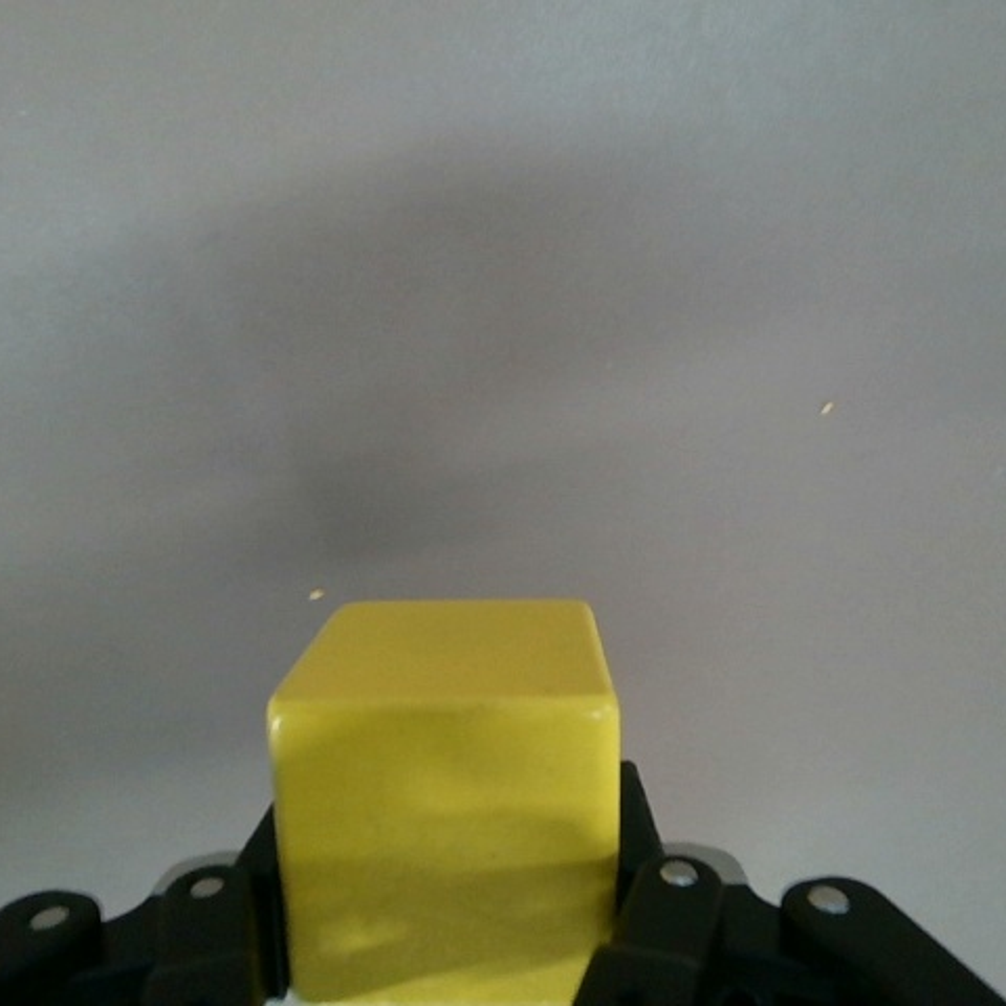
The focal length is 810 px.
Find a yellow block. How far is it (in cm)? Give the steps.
Pixel: (443, 732)
Opposite edges: (275, 801), (617, 801)
Size in the image = 617 - 275 = 342 px
Actual size ~ 4.9 cm
Distance = focal length * actual size / size in the image = 810 * 4.9 / 342 = 11.6 cm
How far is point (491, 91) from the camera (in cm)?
29.1
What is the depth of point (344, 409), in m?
0.348
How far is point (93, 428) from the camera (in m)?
0.359
